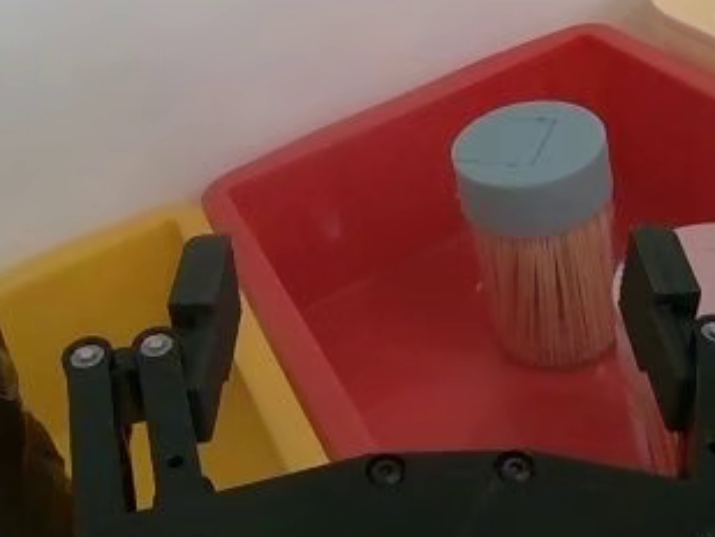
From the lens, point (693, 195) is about 13.4 inches away.
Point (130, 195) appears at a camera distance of 13.7 inches.
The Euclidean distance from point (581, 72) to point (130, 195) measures 7.6 inches.
